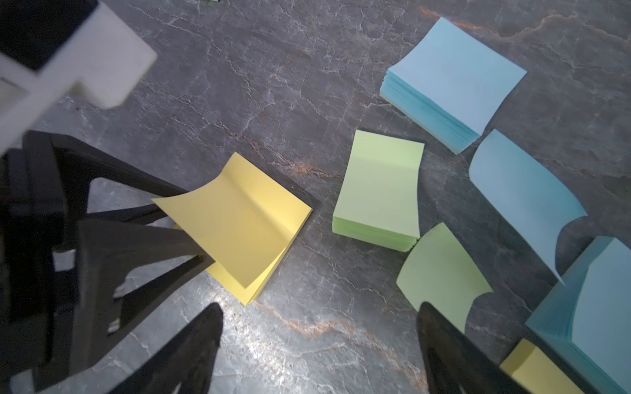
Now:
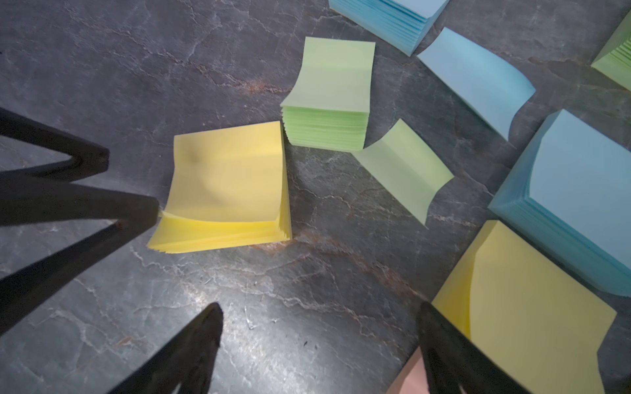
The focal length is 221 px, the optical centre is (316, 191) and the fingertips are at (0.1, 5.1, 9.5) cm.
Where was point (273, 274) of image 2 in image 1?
[309, 358]
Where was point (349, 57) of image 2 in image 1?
[397, 155]
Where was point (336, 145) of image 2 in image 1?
[378, 242]
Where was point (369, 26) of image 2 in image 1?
[418, 120]
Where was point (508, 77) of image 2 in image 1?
[559, 196]
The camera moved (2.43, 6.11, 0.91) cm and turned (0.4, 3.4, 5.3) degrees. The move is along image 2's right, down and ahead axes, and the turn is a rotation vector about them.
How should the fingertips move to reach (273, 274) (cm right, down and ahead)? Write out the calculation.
In image 1: (309, 358)
Lens distortion: small
Corrected for the turn = (309, 358) rotated by (-0.4, -3.4, -5.3) degrees = (311, 361)
Shift in y = 361 − 274 = 87 px
Pixels from centre = 361 − 191 = 170 px
Depth = (focal length × move down − pixels from centre × move ahead) / shift = (221 × 6.11 − 170 × 0.91) / 87 = (1350.31 − 154.7) / 87 = 1195.61 / 87 = 13.7 cm
Right of the camera ≈ -2.7 cm
Down from the camera ≈ 4.8 cm
Offset = (right, down, depth) − fingertips = (-2.7, 4.8, 13.7) − (0.1, 5.1, 9.5) = (-2.8, -0.3, 4.2) cm
If I closed now, would that point be between the fingertips? no
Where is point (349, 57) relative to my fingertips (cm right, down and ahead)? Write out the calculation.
In image 1: (397, 155)
Lens distortion: small, but non-square pixels can throw off triangulation
Depth ≈ 15.9 cm
Right of the camera ≈ 2.4 cm
Down from the camera ≈ -9.0 cm
Offset = (right, down, depth) − fingertips = (2.4, -9.0, 15.9) − (0.1, 5.1, 9.5) = (2.3, -14.1, 6.4) cm
If I closed now, would that point be between the fingertips? no
